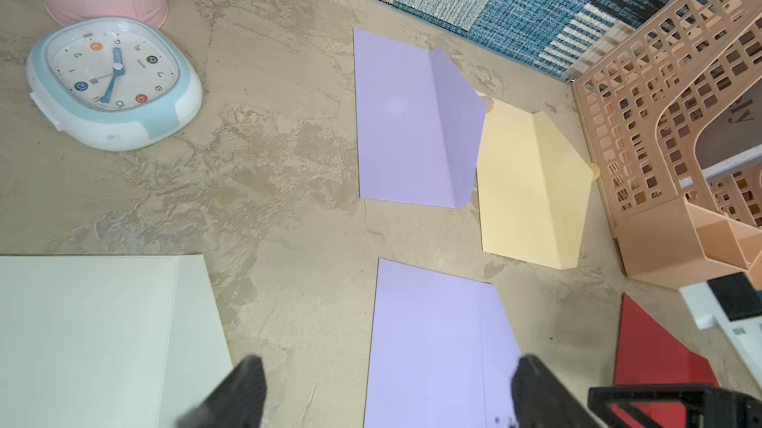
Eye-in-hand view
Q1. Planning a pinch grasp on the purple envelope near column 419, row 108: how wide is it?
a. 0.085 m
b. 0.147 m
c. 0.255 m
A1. b

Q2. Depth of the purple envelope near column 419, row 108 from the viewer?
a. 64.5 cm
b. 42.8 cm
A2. b

